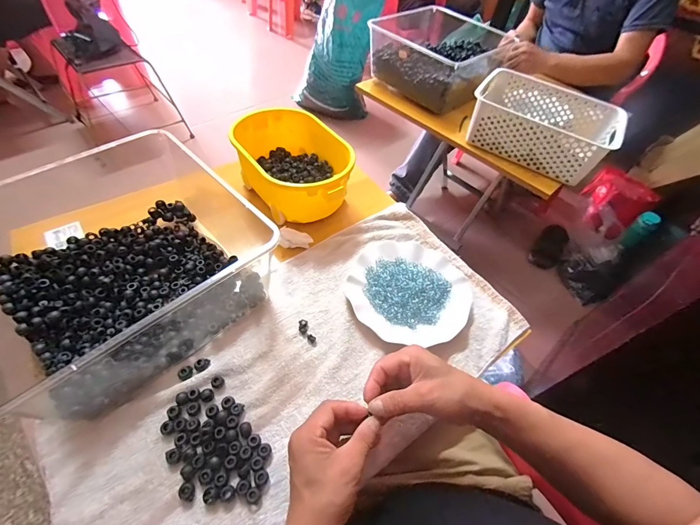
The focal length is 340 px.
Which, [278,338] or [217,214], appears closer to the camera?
[278,338]

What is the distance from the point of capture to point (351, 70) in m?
1.58

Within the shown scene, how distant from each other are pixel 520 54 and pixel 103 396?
1.28 m

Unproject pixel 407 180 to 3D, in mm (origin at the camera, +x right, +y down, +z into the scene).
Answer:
(219, -312, 1289)

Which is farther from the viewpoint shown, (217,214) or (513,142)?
(513,142)

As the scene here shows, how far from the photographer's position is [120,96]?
1.98m

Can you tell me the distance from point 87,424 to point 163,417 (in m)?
0.07

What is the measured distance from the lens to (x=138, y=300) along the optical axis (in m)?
0.47

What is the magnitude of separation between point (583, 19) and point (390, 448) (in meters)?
1.37

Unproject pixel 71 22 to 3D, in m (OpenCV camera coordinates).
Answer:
(-1.223, -1.054, 1.484)

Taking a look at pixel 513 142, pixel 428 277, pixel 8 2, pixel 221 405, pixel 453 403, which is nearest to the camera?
pixel 453 403

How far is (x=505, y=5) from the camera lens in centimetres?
158.1

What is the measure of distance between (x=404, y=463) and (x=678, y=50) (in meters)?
1.75

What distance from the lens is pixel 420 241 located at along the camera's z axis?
1.982ft

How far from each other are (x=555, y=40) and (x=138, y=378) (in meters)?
1.53

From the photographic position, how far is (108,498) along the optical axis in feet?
1.14

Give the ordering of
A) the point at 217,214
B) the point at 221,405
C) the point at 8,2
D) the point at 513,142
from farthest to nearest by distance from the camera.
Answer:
the point at 8,2
the point at 513,142
the point at 217,214
the point at 221,405

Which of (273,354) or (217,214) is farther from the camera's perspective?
(217,214)

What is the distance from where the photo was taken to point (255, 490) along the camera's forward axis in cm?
35.5

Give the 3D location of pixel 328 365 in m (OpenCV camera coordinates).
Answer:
(-0.029, 0.137, 0.448)

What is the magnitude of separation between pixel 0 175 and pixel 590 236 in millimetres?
2394

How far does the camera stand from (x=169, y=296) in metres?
0.48

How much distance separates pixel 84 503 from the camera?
342mm
